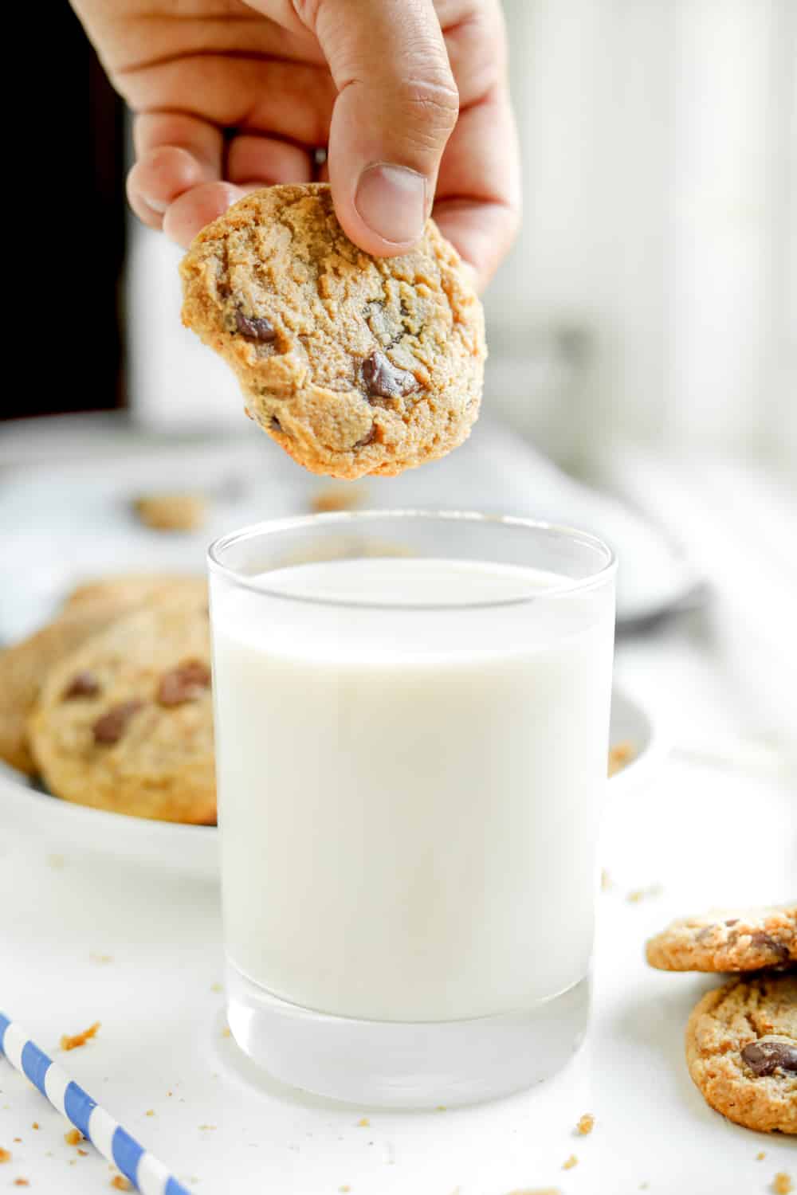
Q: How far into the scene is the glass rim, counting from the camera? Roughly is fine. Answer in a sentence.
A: By my estimate, the glass rim is 392 millimetres from the camera.
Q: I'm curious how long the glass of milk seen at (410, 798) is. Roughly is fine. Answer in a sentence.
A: From one end to the other, the glass of milk seen at (410, 798) is roughly 104 millimetres.
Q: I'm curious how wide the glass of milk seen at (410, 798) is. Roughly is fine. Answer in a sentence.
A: The glass of milk seen at (410, 798) is roughly 67 millimetres across.
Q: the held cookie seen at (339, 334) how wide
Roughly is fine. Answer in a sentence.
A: In reality, the held cookie seen at (339, 334) is 58 millimetres wide.
